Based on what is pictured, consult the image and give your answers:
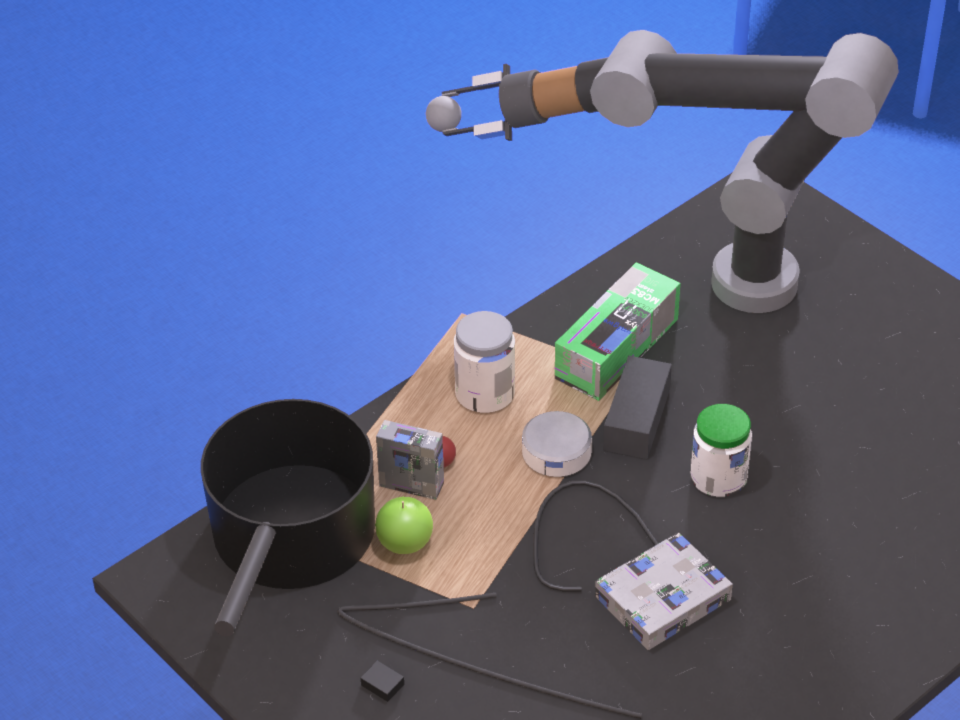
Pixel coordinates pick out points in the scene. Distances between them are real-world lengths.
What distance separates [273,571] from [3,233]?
5.967ft

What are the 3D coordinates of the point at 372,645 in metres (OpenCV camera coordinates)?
(-0.122, 0.324, 2.465)

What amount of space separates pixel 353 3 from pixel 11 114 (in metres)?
0.769

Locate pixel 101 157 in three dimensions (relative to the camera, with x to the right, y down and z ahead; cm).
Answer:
(-74.6, -39.9, 428.1)

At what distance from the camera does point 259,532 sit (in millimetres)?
2432

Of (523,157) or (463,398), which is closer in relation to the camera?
(463,398)

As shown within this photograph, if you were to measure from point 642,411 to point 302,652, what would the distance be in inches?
20.47

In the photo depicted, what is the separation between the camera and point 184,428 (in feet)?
12.320

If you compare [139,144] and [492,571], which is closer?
[492,571]

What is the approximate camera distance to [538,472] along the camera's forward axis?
2.642 m

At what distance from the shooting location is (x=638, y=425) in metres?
2.639

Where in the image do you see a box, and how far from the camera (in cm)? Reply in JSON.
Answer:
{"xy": [410, 459], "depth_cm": 258.1}

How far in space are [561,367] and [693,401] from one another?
17.1cm

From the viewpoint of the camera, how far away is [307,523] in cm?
244.4

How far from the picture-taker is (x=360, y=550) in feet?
8.347

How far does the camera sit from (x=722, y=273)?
9.346ft

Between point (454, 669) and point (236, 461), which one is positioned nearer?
point (454, 669)

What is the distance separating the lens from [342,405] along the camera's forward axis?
3.790 meters
